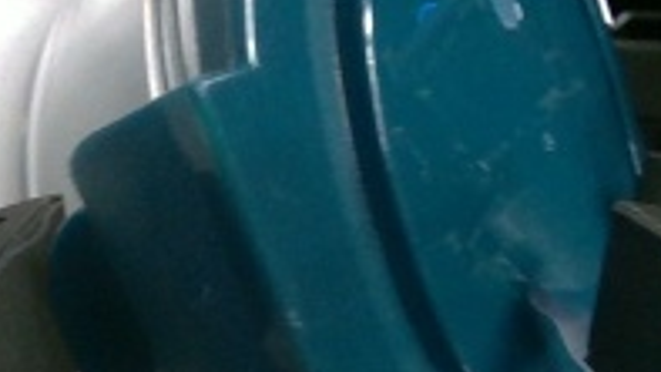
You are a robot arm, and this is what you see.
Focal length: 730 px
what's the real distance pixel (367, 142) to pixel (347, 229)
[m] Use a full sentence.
Between pixel (367, 142) and pixel (347, 229), the distance is 0.012 m.
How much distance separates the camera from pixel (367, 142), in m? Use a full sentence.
The distance from the camera to pixel (367, 142) is 0.083 m.
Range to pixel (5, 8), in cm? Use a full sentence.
The camera sees pixel (5, 8) at a depth of 12.5 cm.
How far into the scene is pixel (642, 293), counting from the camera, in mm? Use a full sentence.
In camera coordinates, pixel (642, 293) has a depth of 97 mm.
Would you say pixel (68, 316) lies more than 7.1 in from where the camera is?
nope
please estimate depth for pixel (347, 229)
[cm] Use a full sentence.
Pixel (347, 229) is at a depth of 7.6 cm.
